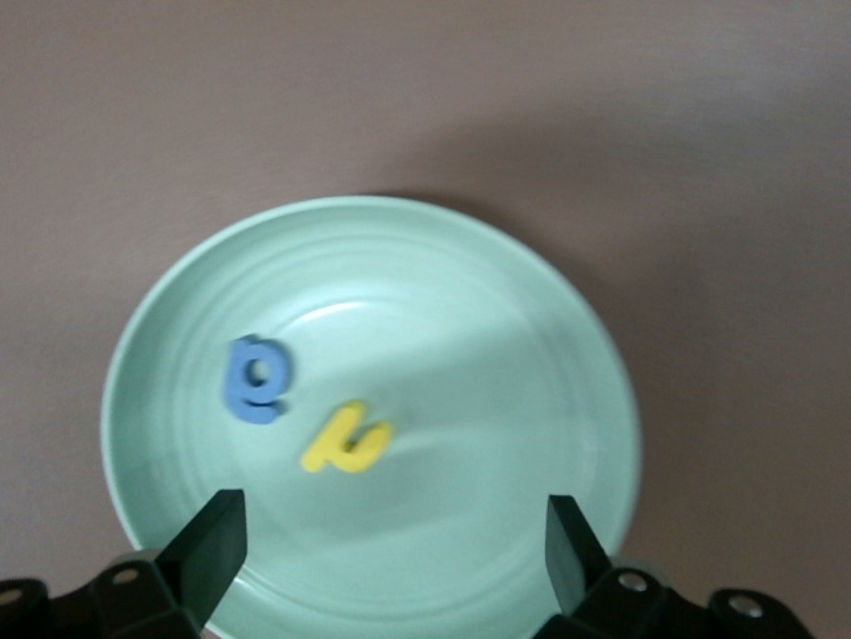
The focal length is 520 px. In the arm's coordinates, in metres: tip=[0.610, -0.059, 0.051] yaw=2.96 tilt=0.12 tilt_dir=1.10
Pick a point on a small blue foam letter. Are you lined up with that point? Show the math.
Small blue foam letter: at (258, 376)
Going straight down, the gripper lands at: (409, 450)
Error right in the picture ≈ -0.059 m
Error up in the picture ≈ 0.033 m
Picture right, in the arm's axes = (cos(yaw), sin(yaw)) = (cos(2.96), sin(2.96)) = (-0.984, 0.181)
Picture up, in the arm's axes = (-sin(yaw), cos(yaw)) = (-0.181, -0.984)
Move = error right × picture right + error up × picture up = -0.059 × (-0.984, 0.181) + 0.033 × (-0.181, -0.984) = (0.052, -0.043) m
Target = tip + move = (0.610, -0.059) + (0.052, -0.043) = (0.662, -0.102) m
Length of the move = √(0.052² + (-0.043)²) = 0.067 m
Lined up (within 0.02 m)? 0.067 ≥ 0.02, so no
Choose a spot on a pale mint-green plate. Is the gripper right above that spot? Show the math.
Pale mint-green plate: at (408, 309)
Going straight down, the gripper lands at: (409, 450)
Error right in the picture ≈ 0.002 m
Error up in the picture ≈ 0.059 m
Picture right, in the arm's axes = (cos(yaw), sin(yaw)) = (cos(2.96), sin(2.96)) = (-0.984, 0.181)
Picture up, in the arm's axes = (-sin(yaw), cos(yaw)) = (-0.181, -0.984)
Move = error right × picture right + error up × picture up = 0.002 × (-0.984, 0.181) + 0.059 × (-0.181, -0.984) = (-0.013, -0.058) m
Target = tip + move = (0.610, -0.059) + (-0.013, -0.058) = (0.597, -0.117) m
Length of the move = √((-0.013)² + (-0.058)²) = 0.059 m
Lined up (within 0.02 m)? 0.059 ≥ 0.02, so no
